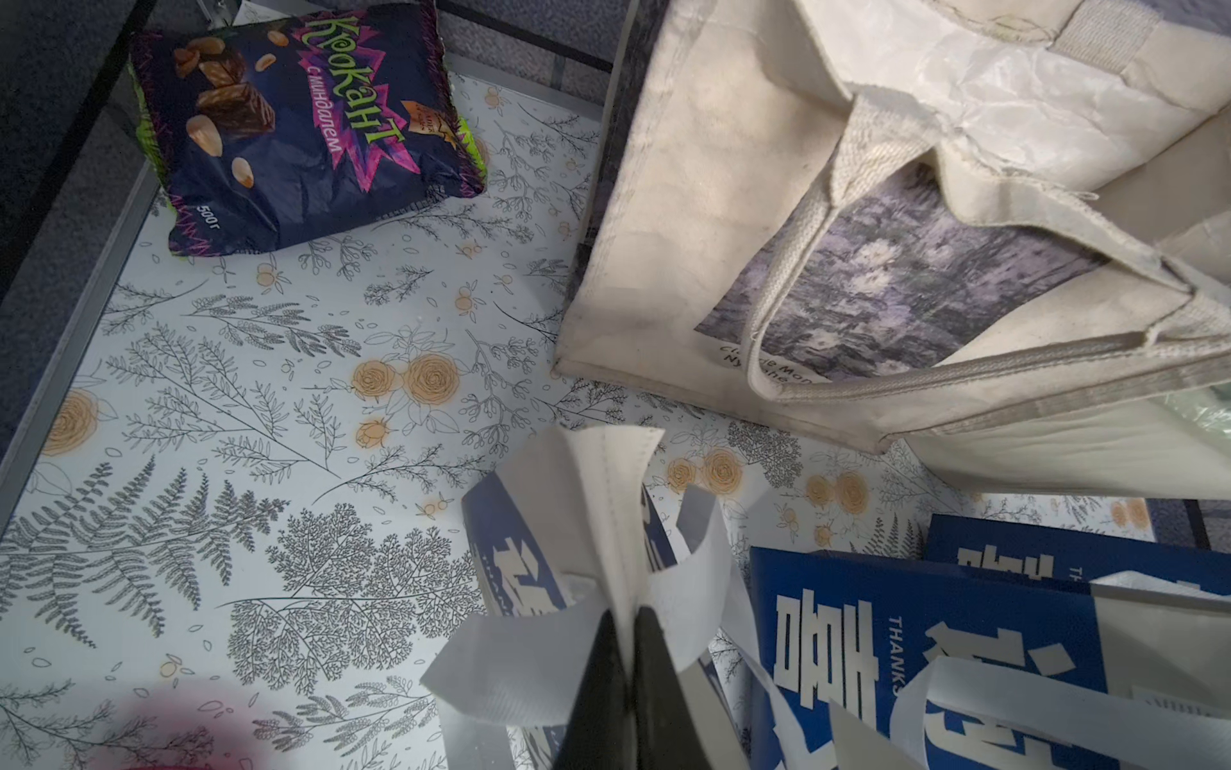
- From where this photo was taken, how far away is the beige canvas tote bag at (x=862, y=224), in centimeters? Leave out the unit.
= 22.8
